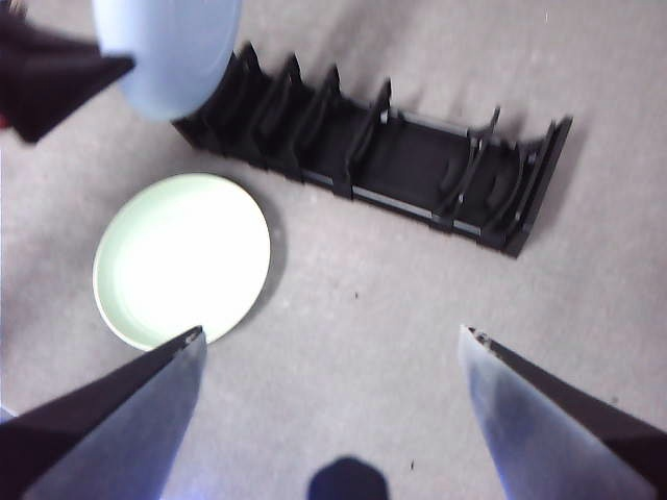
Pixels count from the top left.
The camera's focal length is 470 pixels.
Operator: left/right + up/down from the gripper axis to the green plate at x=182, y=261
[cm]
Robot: Left by 17.8 centimeters and down by 13.3 centimeters
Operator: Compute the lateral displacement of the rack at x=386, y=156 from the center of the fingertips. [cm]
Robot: Right by 5.0 centimeters
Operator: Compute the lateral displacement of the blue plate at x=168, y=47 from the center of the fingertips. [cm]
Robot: Left by 12.8 centimeters
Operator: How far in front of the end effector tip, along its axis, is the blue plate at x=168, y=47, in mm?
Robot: 266 millimeters
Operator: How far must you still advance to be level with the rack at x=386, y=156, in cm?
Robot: 40.7 centimeters
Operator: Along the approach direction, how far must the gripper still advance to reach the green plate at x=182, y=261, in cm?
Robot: 37.3 centimeters
